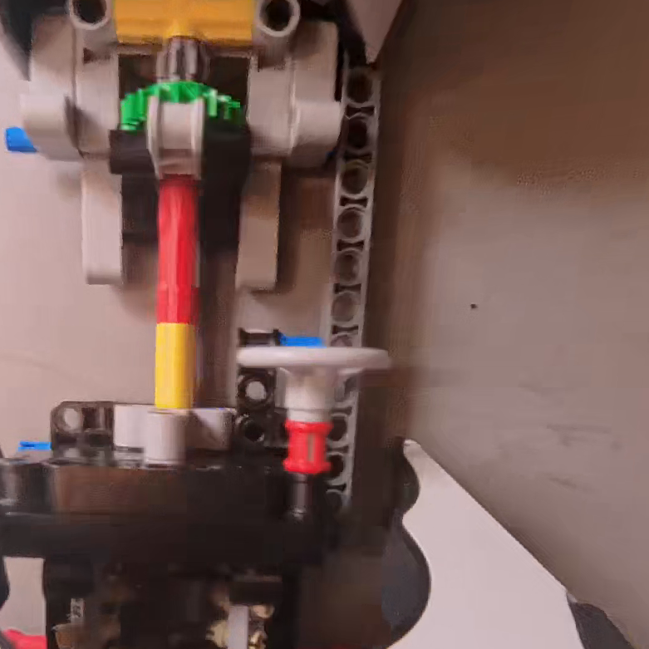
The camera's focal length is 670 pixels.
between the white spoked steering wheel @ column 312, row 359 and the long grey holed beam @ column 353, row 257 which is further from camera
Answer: The long grey holed beam is more distant.
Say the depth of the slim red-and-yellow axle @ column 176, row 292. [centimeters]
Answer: It's 13.4 cm away.
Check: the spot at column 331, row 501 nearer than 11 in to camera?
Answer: yes
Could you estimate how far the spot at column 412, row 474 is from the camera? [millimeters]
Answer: Approximately 120 mm.
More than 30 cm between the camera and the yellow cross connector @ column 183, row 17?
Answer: no
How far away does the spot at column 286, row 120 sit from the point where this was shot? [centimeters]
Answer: Close to 14.0 cm.
